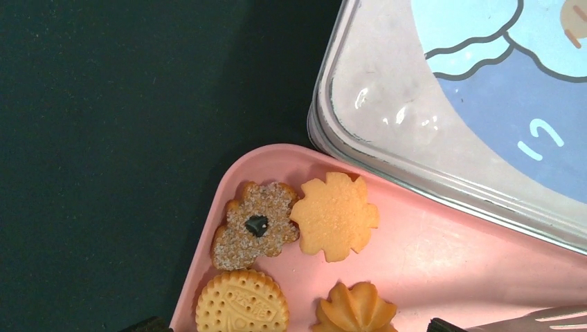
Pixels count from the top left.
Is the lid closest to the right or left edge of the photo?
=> right
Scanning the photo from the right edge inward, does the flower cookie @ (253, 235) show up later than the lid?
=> yes
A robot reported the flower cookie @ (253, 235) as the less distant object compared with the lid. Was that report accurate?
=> no
